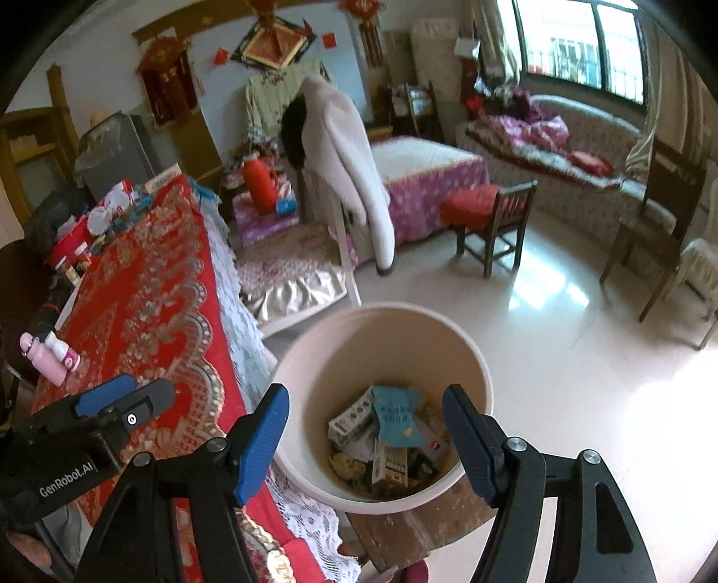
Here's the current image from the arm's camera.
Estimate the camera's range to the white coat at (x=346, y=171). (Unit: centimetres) 58.7
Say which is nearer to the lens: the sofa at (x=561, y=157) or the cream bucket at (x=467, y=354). cream bucket
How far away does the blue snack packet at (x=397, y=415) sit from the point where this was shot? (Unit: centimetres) 43.7
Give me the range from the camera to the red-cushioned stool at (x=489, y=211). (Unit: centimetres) 108.8
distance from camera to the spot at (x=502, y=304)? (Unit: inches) 47.5
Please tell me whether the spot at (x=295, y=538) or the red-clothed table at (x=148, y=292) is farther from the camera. red-clothed table at (x=148, y=292)
